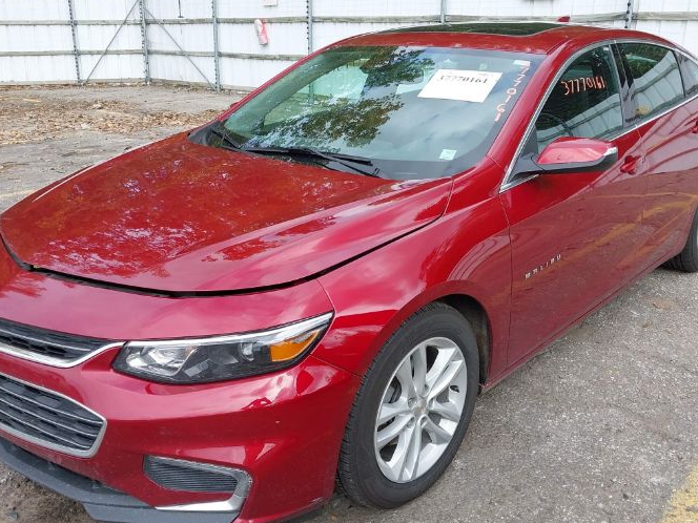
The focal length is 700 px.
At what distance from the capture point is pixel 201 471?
2.01 m

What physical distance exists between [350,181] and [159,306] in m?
0.99

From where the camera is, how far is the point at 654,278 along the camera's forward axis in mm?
4764

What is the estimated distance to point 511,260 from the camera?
2741 millimetres

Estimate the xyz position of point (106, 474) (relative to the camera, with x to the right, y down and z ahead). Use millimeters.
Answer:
(-707, 621, 2034)

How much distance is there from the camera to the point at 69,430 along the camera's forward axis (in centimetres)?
205

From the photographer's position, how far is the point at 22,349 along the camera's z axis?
2.12 m

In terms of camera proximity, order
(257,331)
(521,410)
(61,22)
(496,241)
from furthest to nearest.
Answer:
(61,22) → (521,410) → (496,241) → (257,331)

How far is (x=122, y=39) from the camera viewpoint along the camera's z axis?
744 inches

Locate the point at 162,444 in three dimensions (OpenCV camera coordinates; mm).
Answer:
(-526, 517, 1963)

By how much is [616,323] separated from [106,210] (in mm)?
2942

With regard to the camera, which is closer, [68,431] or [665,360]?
[68,431]

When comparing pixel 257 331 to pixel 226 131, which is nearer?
pixel 257 331

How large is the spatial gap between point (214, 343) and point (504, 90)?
1753mm

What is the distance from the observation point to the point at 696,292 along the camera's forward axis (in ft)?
14.8

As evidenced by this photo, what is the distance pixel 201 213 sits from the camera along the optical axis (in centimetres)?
252

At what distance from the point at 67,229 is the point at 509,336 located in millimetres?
1760

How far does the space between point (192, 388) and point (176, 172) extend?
1304mm

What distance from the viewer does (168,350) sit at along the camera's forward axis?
198cm

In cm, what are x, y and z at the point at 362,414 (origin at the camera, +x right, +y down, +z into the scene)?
(4, 48, 219)

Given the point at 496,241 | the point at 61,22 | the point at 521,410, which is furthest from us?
the point at 61,22

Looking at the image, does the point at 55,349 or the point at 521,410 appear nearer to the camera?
the point at 55,349

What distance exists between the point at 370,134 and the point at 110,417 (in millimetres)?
1663
